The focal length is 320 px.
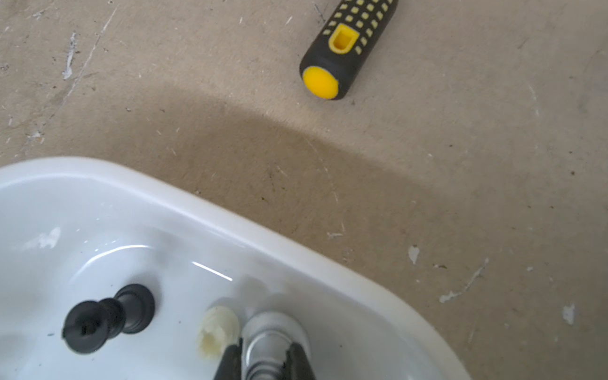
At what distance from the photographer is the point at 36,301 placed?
0.381 feet

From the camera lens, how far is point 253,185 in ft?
0.493

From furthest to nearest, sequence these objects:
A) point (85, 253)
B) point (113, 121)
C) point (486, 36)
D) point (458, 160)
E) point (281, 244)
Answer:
point (486, 36) → point (458, 160) → point (113, 121) → point (85, 253) → point (281, 244)

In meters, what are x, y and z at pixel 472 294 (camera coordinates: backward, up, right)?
(-0.156, -0.043, 0.074)

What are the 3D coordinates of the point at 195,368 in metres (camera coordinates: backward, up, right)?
(-0.127, -0.068, -0.045)

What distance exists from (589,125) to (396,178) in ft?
0.355

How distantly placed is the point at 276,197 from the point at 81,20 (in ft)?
0.458

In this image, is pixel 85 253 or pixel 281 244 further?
pixel 85 253

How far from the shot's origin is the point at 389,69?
176mm

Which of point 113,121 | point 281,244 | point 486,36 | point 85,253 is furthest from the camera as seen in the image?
point 486,36

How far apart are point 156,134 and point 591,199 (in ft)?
0.707

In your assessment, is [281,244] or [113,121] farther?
[113,121]

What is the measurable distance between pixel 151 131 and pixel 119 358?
0.312ft

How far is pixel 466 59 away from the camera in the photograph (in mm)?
185

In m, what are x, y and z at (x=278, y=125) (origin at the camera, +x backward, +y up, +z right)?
(-0.159, 0.030, -0.014)

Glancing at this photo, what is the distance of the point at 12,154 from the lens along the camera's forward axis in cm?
13.5

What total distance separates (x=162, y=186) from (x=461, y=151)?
148mm

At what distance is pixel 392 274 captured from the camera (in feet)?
0.497

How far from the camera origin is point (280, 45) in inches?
6.68

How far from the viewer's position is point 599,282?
0.166 meters

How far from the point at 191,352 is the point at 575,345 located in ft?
0.546

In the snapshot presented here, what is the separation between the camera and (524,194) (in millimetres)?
171

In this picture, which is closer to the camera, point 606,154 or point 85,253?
point 85,253
